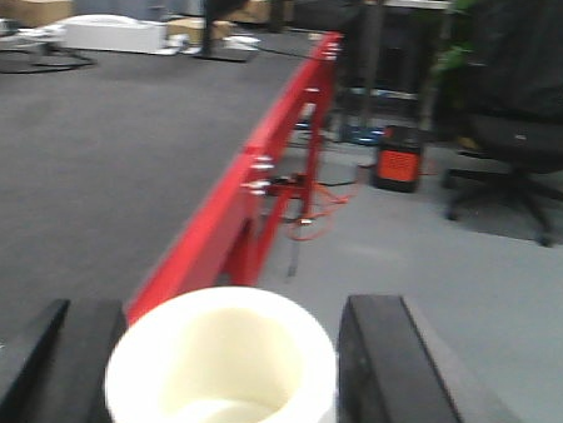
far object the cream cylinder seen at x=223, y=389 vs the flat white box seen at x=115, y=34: The flat white box
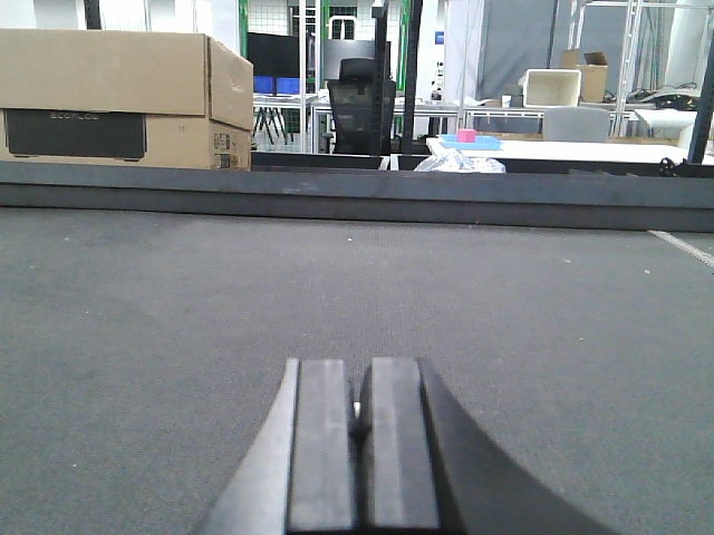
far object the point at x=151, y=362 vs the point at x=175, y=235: The point at x=175, y=235
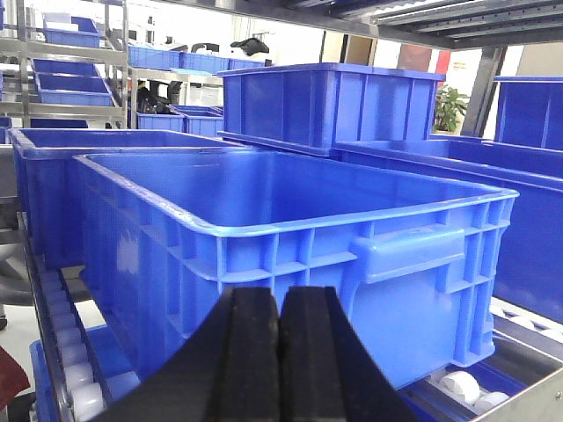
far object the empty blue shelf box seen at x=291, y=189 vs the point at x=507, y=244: The empty blue shelf box seen at x=291, y=189
